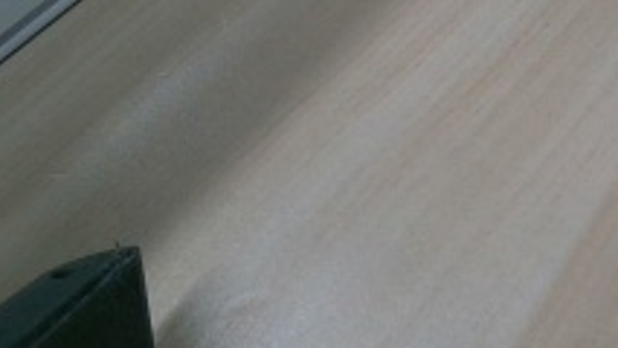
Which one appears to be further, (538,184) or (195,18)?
(195,18)

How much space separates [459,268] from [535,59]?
0.210ft

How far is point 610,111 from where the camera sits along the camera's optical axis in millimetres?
152

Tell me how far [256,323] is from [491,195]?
0.202 feet

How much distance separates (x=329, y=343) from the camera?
13.3 cm

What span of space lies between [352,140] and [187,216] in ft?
0.144

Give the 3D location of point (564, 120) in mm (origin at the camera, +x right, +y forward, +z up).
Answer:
(64, 153, 14)

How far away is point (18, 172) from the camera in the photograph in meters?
0.168

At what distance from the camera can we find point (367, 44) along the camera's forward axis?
6.85 inches

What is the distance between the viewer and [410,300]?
135 millimetres

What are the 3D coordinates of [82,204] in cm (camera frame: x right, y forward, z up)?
(-5.4, 16.0, -0.8)

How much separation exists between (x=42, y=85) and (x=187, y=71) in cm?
3.9

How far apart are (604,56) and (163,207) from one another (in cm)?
12.0

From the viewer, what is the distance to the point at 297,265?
0.470 feet

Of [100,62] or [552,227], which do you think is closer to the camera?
[552,227]

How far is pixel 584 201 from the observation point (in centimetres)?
14.1

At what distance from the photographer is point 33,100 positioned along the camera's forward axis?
180mm

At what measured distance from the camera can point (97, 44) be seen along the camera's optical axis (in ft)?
0.613

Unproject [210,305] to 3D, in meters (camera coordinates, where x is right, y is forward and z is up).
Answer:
(-0.021, 0.141, -0.029)

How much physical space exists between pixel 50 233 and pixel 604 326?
129mm
